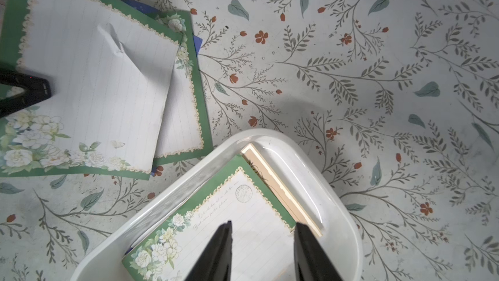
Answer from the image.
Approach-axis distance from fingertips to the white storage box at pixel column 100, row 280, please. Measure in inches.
1.5 in

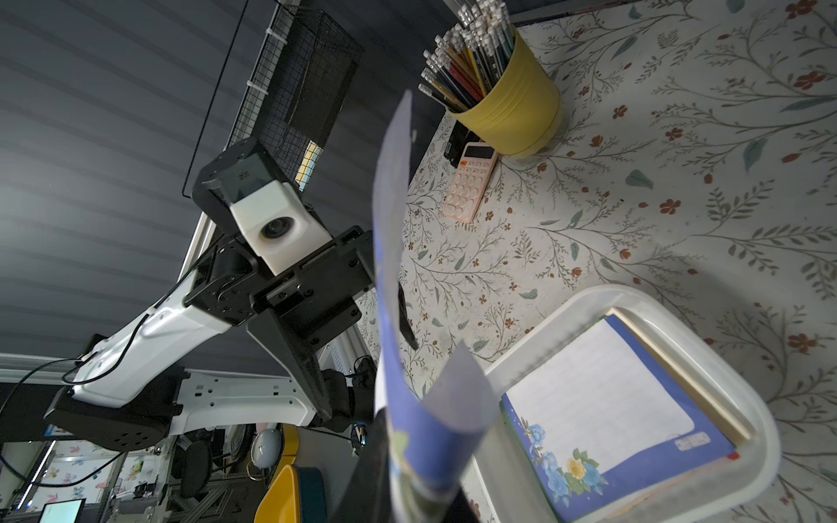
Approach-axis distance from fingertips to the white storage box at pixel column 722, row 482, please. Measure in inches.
2.9 in

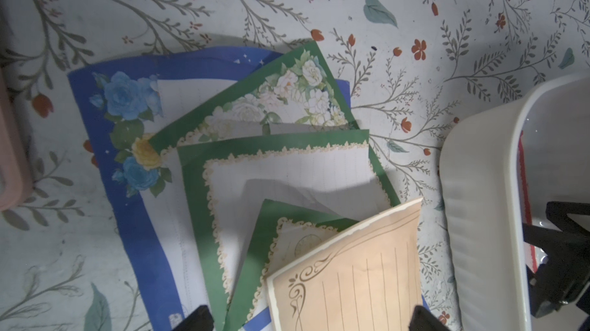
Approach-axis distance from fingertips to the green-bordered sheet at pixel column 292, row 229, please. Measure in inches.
1.9 in

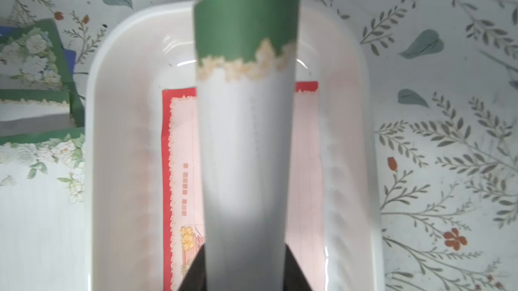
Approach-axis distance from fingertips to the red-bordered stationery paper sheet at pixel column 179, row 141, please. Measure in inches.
4.6 in

